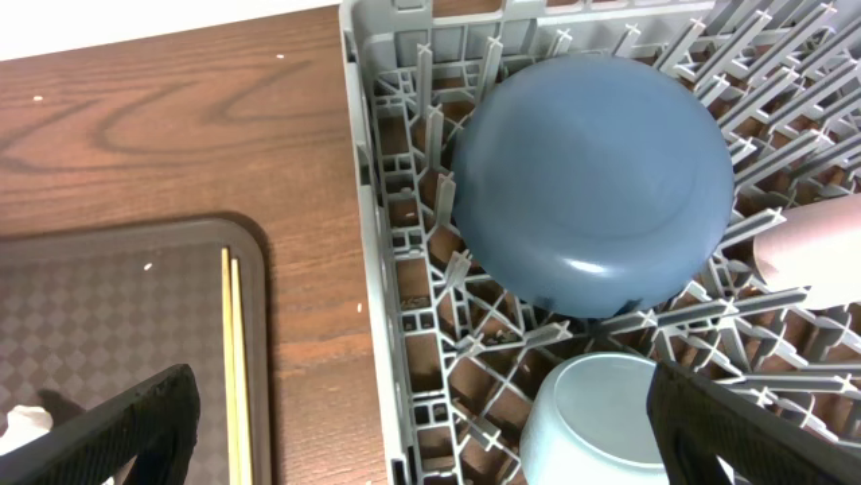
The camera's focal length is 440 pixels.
How far does the dark blue bowl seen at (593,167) sit to either side of the jaws?
Roughly 4.2 inches to the right for the dark blue bowl.
If the gripper moves 3 inches in the direction it points, is it still short of the dark blue bowl, or not? Yes or no?
yes
